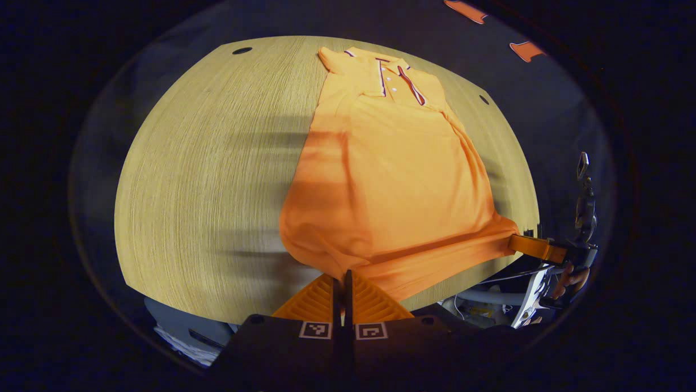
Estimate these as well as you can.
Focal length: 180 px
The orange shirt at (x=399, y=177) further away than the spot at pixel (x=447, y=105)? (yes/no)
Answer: no
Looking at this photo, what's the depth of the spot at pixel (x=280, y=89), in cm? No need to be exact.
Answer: The spot at pixel (x=280, y=89) sits about 24 centimeters away.
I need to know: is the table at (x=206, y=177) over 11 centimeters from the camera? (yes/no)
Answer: yes
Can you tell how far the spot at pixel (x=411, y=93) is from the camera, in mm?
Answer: It's about 324 millimeters away.
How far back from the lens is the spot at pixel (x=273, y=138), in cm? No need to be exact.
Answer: Around 22 centimeters.
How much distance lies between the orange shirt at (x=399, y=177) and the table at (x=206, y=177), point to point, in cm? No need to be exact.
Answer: Somewhere around 26 centimeters.
